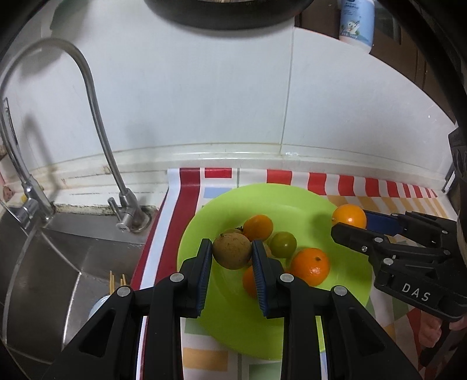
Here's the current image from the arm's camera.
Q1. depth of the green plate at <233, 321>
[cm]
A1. Roughly 12.6 cm.

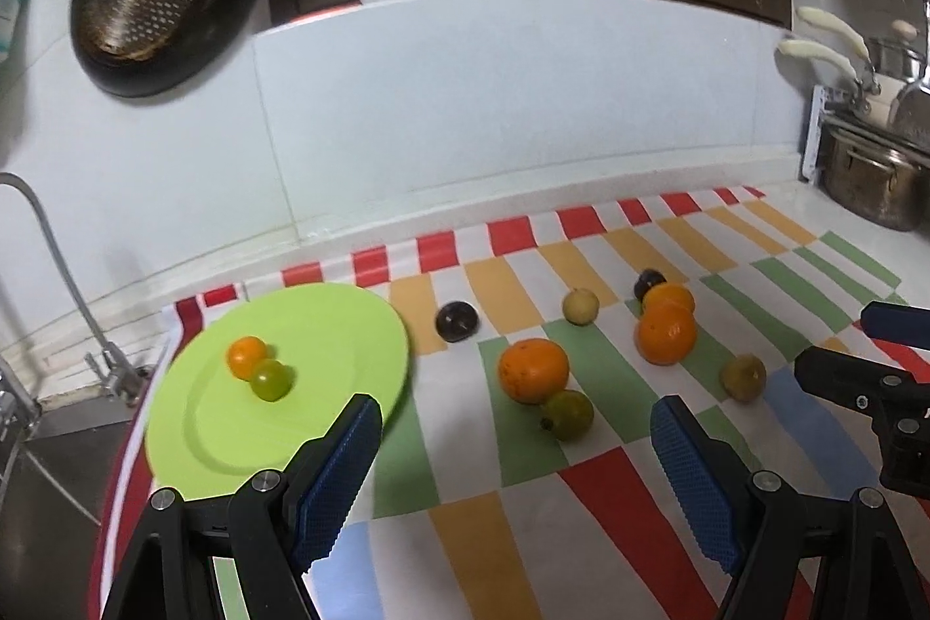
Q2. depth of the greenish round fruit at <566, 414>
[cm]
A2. Roughly 19.9 cm.

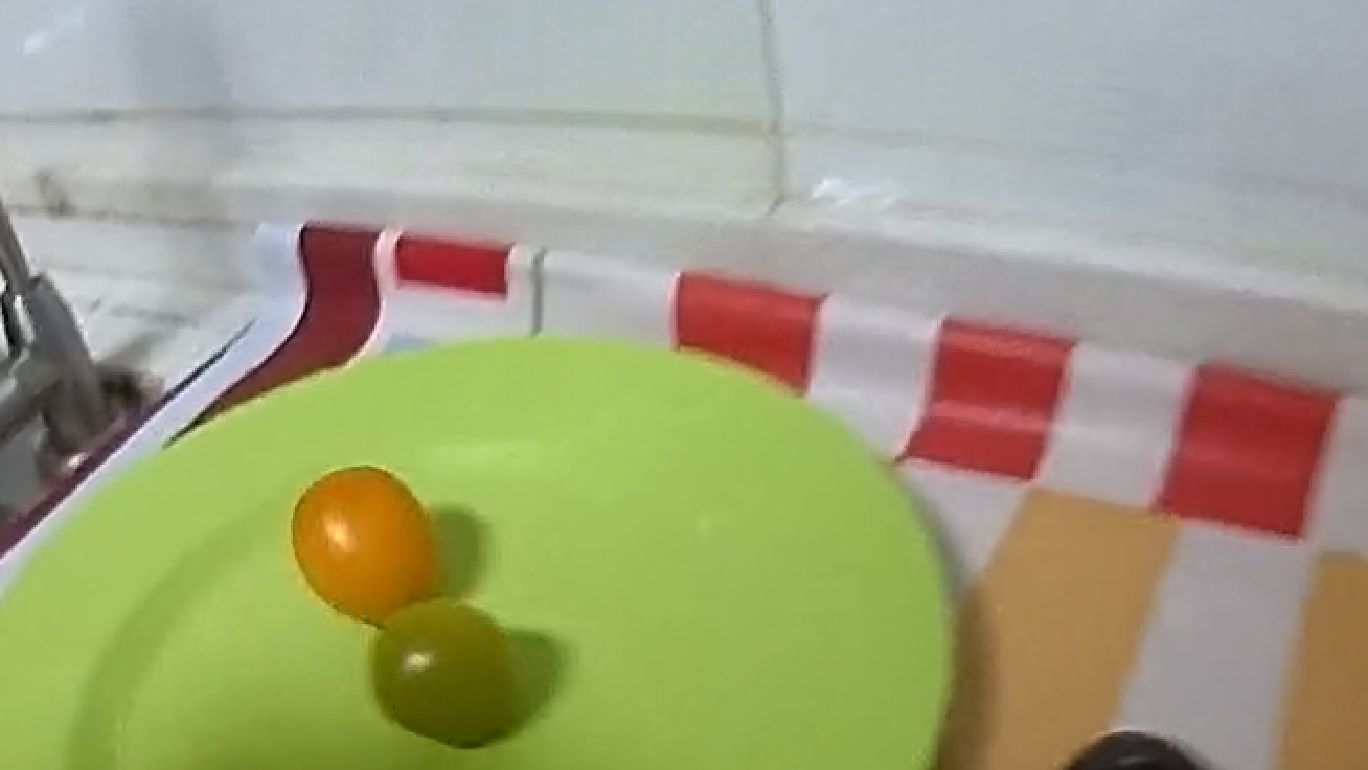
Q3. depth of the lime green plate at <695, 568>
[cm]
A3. Roughly 27.6 cm.

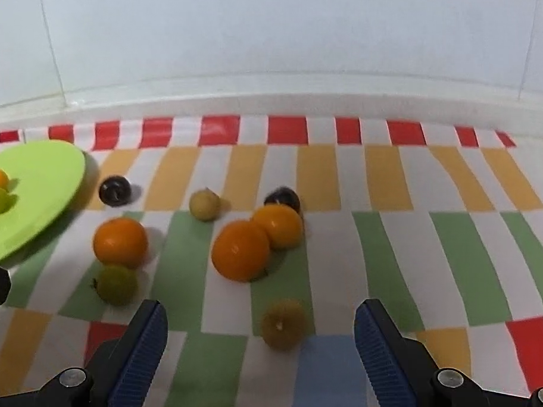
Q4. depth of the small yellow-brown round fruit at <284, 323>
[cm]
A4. Roughly 19.0 cm.

